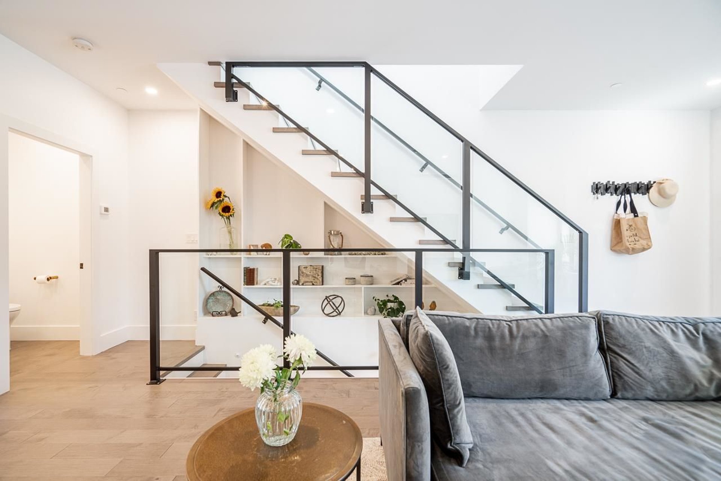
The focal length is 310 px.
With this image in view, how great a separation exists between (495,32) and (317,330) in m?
2.89

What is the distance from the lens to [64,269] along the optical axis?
3840mm

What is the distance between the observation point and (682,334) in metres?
1.56

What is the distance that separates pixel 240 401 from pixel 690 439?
8.07ft

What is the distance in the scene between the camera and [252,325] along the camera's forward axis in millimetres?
3072

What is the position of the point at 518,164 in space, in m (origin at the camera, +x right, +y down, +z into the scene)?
(1.97, -0.95, 3.93)

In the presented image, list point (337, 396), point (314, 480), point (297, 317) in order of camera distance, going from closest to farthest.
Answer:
point (314, 480) < point (337, 396) < point (297, 317)

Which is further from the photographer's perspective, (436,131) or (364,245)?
(364,245)

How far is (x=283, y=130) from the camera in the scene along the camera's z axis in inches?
119

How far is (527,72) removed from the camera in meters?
3.02

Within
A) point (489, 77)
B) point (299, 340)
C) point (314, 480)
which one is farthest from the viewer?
point (489, 77)

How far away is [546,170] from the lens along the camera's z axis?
3.92m

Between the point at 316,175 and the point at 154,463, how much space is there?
2377mm

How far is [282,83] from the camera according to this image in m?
3.09

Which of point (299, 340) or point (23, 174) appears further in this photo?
point (23, 174)

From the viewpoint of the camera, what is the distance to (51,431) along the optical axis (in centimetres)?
200

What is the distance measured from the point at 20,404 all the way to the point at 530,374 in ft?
11.4

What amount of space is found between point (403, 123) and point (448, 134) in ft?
1.52

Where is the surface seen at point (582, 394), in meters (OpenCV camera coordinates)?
(1.07, 0.74, 1.51)

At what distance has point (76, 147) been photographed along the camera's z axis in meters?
3.21

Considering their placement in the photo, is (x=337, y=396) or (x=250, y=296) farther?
(x=250, y=296)

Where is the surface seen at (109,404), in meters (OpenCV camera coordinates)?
(-1.87, 1.22, 2.34)

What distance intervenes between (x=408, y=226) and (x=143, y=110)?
3735 millimetres
